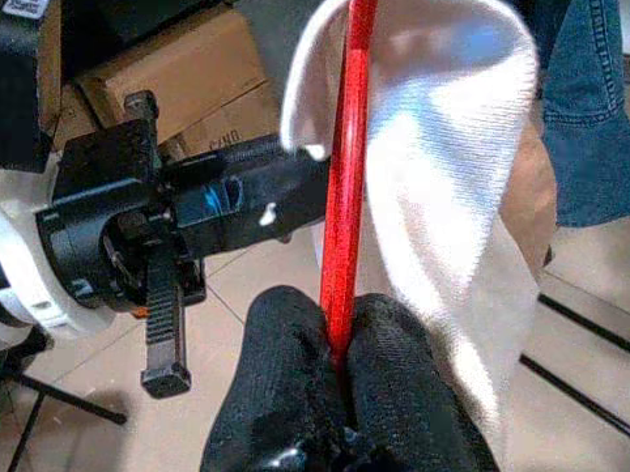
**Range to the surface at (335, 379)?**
0.072 m

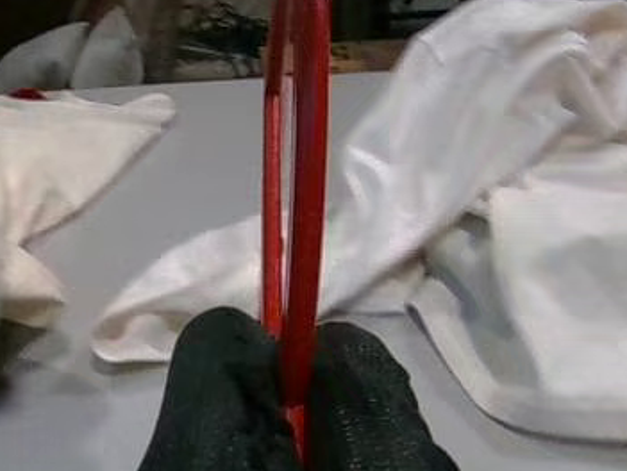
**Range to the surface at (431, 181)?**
0.383 m

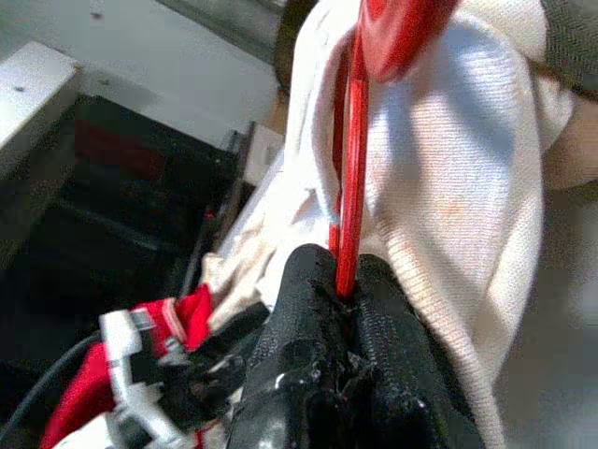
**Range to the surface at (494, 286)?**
0.095 m

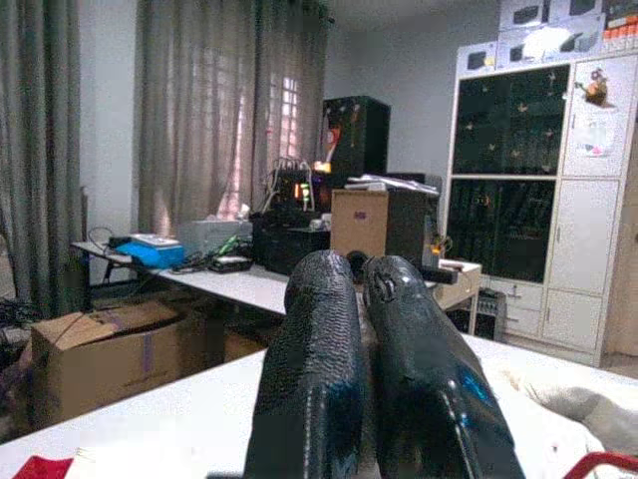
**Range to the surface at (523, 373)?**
0.595 m

